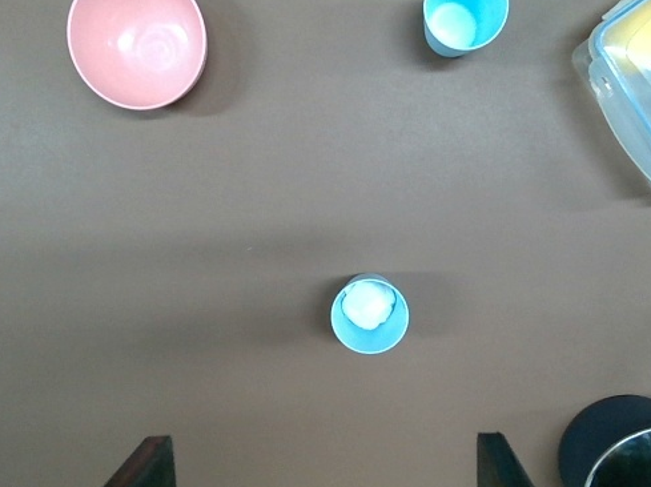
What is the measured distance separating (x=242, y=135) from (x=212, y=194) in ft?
0.242

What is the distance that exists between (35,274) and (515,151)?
0.555 m

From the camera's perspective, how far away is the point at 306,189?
0.568 metres

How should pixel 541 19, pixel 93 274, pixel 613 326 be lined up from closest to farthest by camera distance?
pixel 541 19
pixel 613 326
pixel 93 274

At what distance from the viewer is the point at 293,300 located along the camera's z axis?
588mm

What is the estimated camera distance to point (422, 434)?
0.599 m

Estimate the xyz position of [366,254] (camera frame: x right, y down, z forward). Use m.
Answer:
(0.047, 0.013, 0.573)

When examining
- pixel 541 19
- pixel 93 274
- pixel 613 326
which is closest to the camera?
pixel 541 19

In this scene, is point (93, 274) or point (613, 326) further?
point (93, 274)

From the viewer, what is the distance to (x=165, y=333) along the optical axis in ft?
1.985

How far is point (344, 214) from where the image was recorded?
0.569 meters

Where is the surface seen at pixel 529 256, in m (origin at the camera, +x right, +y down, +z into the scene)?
(0.226, 0.014, 0.557)

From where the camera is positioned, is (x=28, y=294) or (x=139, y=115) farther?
(x=28, y=294)

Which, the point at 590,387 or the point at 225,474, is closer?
the point at 590,387

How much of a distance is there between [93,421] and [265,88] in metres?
0.440

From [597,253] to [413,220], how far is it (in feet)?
0.683

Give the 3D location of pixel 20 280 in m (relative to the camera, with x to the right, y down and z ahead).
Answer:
(-0.347, 0.042, 0.609)

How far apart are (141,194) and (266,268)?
0.159 metres

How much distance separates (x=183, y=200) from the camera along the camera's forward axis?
1.906 ft

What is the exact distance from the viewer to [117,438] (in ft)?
2.066

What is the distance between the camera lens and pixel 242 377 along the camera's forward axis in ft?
1.989

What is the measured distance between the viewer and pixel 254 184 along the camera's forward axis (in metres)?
0.572

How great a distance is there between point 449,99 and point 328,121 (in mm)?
131
